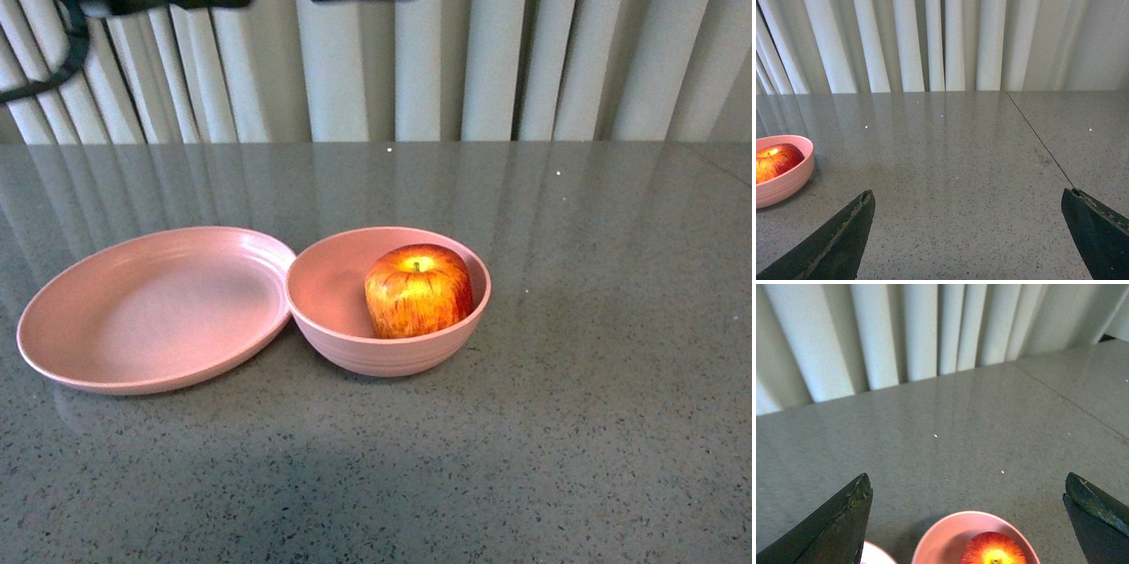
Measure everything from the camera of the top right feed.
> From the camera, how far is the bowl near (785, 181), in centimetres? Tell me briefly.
The distance between the lens and the bowl near (785, 181) is 27.9 cm.
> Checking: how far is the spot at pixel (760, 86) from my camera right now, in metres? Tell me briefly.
Relative to the camera, the spot at pixel (760, 86) sits at a depth of 0.710 m.
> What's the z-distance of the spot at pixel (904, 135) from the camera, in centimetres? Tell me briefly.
The spot at pixel (904, 135) lies at roughly 47.7 cm from the camera.
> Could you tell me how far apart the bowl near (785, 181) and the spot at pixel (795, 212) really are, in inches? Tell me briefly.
The estimated distance from the spot at pixel (795, 212) to the bowl near (785, 181) is 1.9 in.
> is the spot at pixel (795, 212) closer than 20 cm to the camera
no
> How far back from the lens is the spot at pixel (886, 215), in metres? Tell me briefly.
The distance between the lens and the spot at pixel (886, 215) is 0.293 m.
